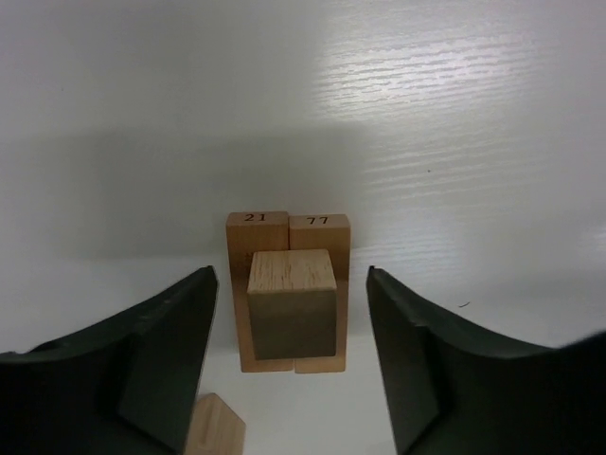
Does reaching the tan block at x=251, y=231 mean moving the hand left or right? left
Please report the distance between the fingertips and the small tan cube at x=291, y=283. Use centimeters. 2.4
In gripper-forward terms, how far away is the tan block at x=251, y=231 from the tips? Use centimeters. 1.1
